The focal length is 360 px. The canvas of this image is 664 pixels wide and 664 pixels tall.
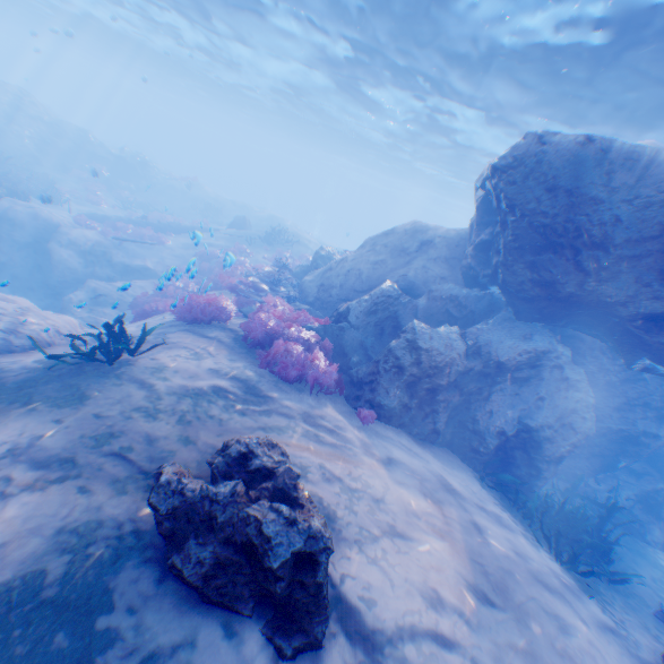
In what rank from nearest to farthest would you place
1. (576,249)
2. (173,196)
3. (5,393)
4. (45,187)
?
(5,393), (576,249), (45,187), (173,196)

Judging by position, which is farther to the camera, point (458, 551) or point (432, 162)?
point (432, 162)

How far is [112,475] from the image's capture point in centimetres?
416

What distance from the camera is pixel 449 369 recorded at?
8.42 m

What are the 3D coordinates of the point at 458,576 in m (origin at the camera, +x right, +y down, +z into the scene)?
(1.62, 3.12, 4.58)

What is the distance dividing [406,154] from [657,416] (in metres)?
32.0

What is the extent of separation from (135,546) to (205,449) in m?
1.47

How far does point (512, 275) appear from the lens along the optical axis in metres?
8.59

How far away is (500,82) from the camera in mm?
15104

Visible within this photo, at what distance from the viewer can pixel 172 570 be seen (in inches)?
129

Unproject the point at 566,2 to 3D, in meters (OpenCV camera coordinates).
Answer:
(6.33, -8.88, 9.74)

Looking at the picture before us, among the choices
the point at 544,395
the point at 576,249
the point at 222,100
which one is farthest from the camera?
the point at 222,100

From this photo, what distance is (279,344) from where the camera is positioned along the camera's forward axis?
321 inches

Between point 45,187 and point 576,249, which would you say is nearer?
point 576,249

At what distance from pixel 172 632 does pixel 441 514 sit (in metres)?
3.97

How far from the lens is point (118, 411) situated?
5.23 m

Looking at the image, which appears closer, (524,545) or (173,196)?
(524,545)

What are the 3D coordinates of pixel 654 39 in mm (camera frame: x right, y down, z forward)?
(8768, -7958, 9774)

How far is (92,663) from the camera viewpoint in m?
2.81

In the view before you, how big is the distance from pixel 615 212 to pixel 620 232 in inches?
15.2

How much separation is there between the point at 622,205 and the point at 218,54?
30.3 m

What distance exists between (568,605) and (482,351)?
201 inches

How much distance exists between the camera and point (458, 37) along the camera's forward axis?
43.3ft
